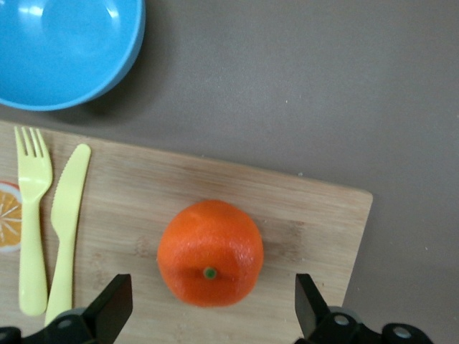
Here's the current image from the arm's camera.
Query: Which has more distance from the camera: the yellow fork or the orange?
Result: the yellow fork
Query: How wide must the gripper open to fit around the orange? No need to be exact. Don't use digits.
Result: seven centimetres
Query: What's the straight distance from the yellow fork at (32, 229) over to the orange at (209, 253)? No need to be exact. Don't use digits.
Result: fifteen centimetres
